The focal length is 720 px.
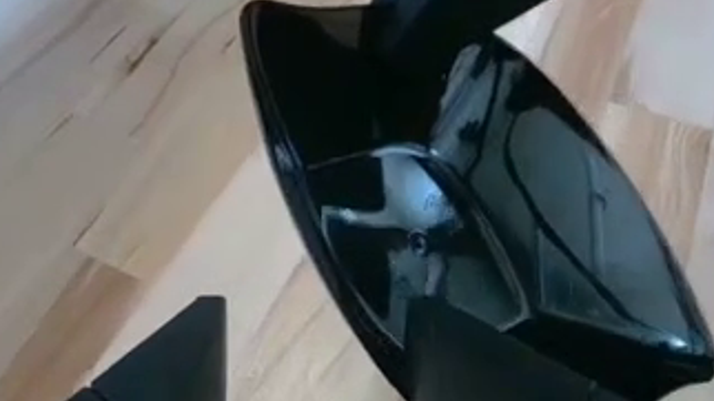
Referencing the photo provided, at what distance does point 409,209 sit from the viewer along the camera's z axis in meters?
0.14

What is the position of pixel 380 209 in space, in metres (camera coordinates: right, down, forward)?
(0.004, 0.002, 0.132)

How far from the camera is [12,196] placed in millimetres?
283

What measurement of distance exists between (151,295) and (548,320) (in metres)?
0.17

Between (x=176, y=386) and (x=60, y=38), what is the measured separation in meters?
0.33

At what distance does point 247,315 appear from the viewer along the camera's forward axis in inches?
10.09

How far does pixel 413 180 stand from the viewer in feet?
0.46

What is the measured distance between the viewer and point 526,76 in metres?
0.16

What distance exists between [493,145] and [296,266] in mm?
135

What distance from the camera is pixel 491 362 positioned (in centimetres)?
8.4

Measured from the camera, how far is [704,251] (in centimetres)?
29.1

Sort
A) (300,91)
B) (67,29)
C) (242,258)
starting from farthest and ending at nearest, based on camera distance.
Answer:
(67,29) > (242,258) > (300,91)

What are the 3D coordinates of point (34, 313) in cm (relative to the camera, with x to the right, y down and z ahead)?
(-11.8, 4.2, 24.9)

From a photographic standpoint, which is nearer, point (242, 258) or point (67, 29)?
point (242, 258)

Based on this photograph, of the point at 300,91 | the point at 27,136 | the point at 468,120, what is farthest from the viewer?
the point at 27,136

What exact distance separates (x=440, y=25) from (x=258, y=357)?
0.14m

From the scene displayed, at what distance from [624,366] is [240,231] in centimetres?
17.4

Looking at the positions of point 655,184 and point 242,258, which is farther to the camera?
point 655,184

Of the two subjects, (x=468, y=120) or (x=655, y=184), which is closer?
(x=468, y=120)

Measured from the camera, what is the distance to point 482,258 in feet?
0.45

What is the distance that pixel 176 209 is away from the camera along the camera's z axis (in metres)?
0.28

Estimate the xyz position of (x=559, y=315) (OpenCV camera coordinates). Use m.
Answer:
(0.036, 0.021, 0.136)

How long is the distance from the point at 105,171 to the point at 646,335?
0.23 m
